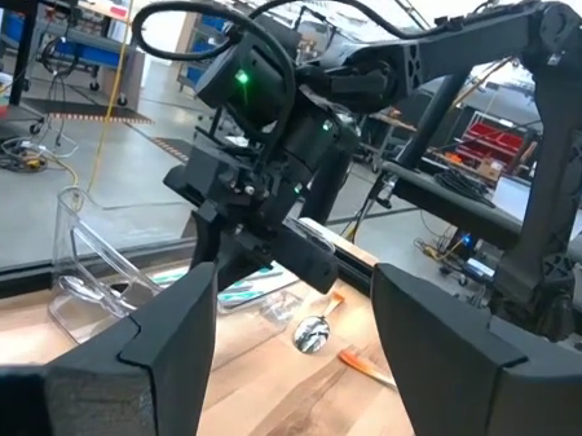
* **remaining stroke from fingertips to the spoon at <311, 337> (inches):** 12
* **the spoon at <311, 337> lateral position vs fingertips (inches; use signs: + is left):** -2
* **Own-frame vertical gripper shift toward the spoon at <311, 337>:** down
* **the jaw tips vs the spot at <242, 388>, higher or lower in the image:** higher
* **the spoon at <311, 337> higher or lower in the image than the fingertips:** lower
